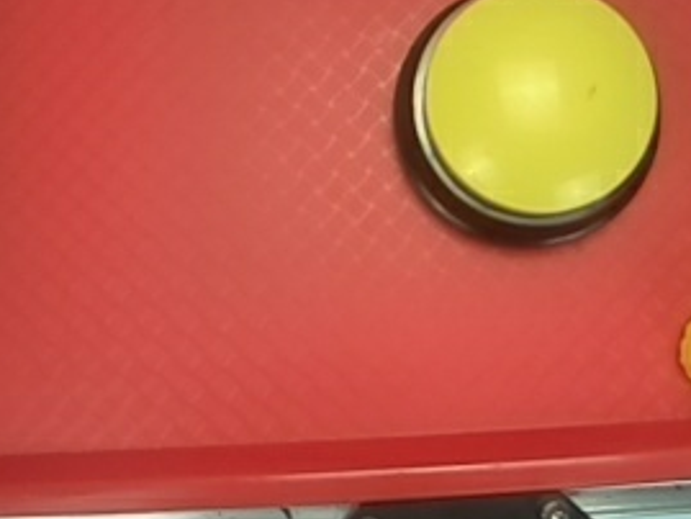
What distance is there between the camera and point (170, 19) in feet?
0.956

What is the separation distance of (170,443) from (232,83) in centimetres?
12.1

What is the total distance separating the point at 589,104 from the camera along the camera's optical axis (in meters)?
0.244

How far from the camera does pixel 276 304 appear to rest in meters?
0.281

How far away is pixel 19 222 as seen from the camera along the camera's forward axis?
28.8 cm

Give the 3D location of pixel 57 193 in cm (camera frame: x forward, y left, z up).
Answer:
(28.8, 9.6, 2.2)

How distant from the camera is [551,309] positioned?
27.7cm

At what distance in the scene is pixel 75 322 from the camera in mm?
284

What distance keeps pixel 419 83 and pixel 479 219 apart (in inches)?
1.79

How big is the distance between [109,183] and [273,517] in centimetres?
12.4

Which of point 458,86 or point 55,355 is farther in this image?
point 55,355

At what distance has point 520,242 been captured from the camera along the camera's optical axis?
0.272 meters

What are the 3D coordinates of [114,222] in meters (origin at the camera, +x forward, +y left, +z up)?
(0.286, 0.077, 0.012)

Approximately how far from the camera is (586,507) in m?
0.275

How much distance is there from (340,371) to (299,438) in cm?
2.6

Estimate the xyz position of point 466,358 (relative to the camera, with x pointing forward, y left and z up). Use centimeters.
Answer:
(27.7, -3.9, -3.2)

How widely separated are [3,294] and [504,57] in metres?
0.179

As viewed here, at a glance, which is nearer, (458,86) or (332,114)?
(458,86)

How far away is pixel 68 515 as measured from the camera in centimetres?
27.8
